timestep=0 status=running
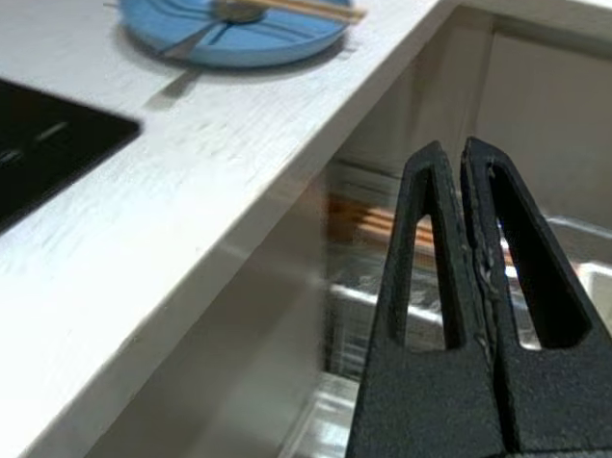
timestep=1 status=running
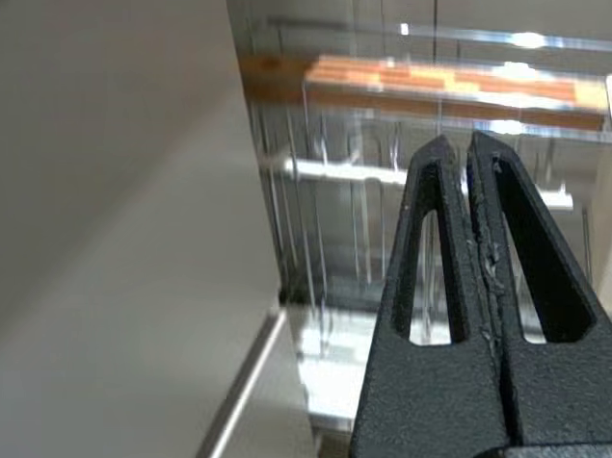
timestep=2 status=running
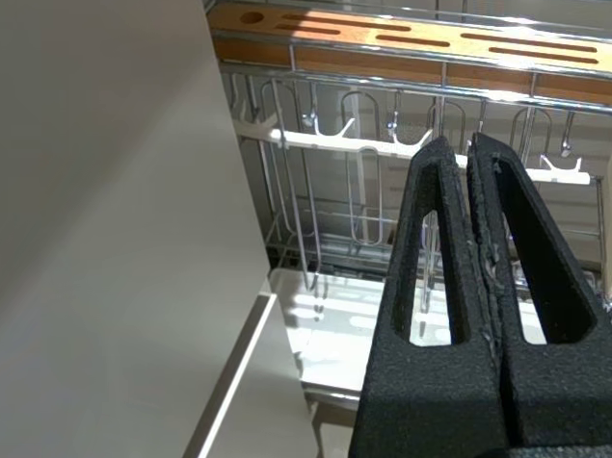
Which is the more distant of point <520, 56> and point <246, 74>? point <246, 74>
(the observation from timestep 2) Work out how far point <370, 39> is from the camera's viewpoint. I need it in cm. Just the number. 50.7
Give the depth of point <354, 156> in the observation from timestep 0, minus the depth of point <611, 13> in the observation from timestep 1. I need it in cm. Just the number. 27.2
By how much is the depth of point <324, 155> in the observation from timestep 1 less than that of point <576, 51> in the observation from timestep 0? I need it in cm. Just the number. 13.7
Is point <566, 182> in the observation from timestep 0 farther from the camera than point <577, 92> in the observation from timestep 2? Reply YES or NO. YES
